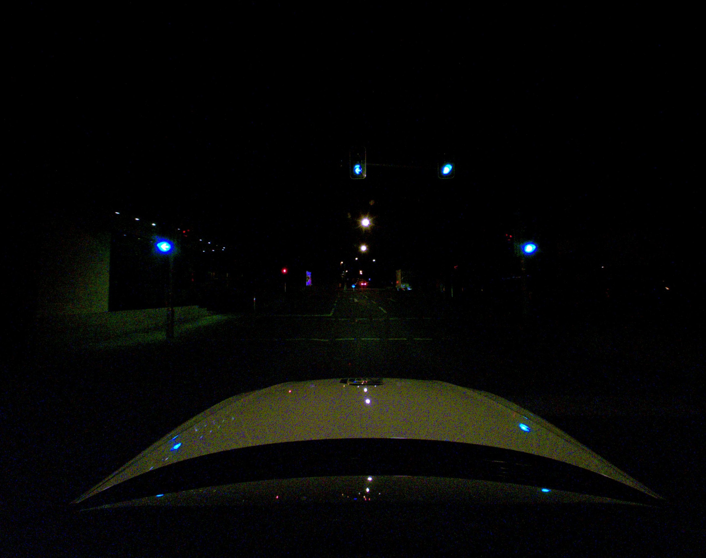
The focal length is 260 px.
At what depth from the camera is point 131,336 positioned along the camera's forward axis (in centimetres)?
730

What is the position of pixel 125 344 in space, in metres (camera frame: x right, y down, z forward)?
(-5.61, 1.60, 6.39)

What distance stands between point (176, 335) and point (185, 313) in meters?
2.90

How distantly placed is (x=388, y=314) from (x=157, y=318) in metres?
8.73

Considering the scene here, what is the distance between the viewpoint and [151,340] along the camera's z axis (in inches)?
268

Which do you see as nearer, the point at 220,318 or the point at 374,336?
the point at 374,336

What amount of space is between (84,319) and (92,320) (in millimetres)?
199

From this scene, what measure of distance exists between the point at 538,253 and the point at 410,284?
1360cm

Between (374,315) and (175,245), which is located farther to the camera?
(374,315)

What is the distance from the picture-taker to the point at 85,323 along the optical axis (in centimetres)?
644

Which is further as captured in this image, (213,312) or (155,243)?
(213,312)

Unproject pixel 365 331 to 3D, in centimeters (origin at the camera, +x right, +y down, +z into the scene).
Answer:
(24, 164, 810)

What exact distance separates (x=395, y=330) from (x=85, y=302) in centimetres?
814

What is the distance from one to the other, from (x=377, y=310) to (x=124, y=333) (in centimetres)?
1010

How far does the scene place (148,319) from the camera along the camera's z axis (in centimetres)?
835

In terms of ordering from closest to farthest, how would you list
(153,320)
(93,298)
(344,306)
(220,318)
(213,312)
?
(93,298) < (153,320) < (220,318) < (213,312) < (344,306)

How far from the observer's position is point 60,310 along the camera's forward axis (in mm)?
5918

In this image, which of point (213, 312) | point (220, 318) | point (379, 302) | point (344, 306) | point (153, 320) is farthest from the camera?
point (379, 302)

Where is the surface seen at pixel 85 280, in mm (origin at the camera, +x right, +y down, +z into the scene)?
(-6690, 69, 6474)

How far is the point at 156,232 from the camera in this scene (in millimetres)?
8566

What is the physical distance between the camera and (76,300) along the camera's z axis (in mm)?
6268

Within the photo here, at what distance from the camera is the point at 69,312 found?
609 centimetres

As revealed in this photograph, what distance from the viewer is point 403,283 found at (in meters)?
31.3
